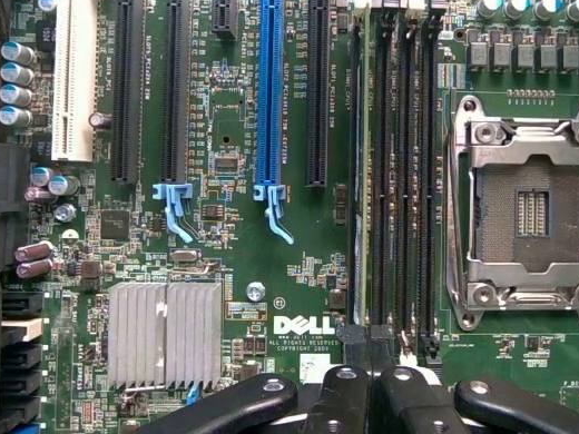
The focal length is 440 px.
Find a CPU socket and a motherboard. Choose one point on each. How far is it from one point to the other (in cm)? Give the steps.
CPU socket: pixel (531, 208), depth ≈ 19.3 cm
Motherboard: pixel (296, 128), depth ≈ 19.3 cm
Gap in the image plane ≈ 11.0 cm
Depth gap = 19.3 - 19.3 = 0.0 cm
Total distance = √(gap in the image plane² + depth gap²) = √(11.0² + 0.0²) = 11.0 cm
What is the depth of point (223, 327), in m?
0.19
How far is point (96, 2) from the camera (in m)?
0.19
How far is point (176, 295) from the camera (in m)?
0.18
